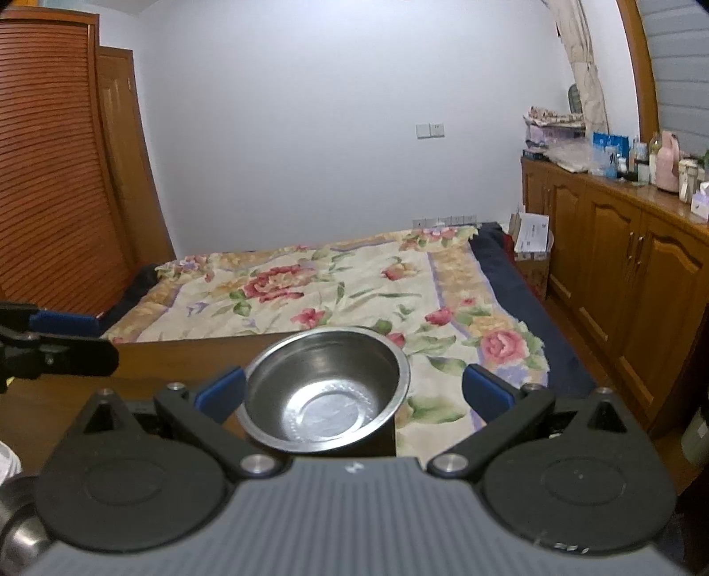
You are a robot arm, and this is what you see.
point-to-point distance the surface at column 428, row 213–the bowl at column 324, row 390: 1.9 m.
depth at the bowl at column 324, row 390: 0.3 m.
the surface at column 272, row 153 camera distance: 1.9 m.
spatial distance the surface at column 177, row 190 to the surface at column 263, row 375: 2.3 m.
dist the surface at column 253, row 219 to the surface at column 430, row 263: 1.4 m.
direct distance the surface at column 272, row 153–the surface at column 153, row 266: 1.1 m.
